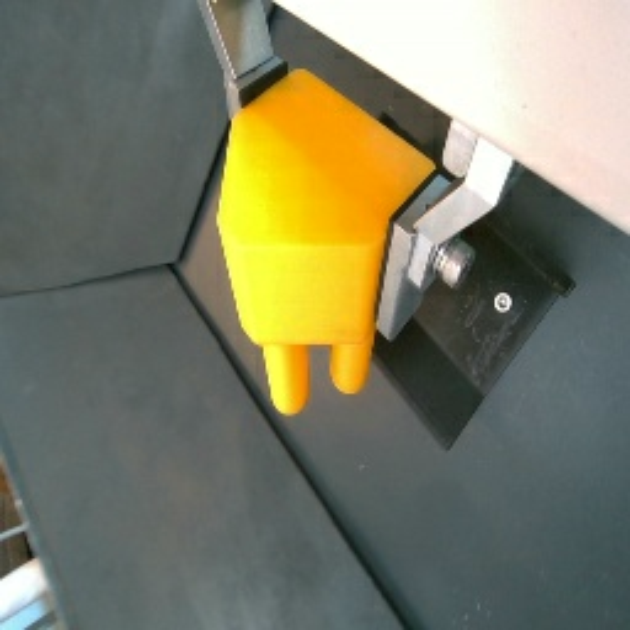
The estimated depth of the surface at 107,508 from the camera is 33.9 centimetres.
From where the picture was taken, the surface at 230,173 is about 11.8 centimetres away.
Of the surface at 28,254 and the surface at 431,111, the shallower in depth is the surface at 431,111.
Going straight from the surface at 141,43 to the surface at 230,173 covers 29.2 centimetres.
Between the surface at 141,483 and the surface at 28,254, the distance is 23.1 centimetres.
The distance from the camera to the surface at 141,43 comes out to 33.7 centimetres.
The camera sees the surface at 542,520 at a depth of 25.3 centimetres.
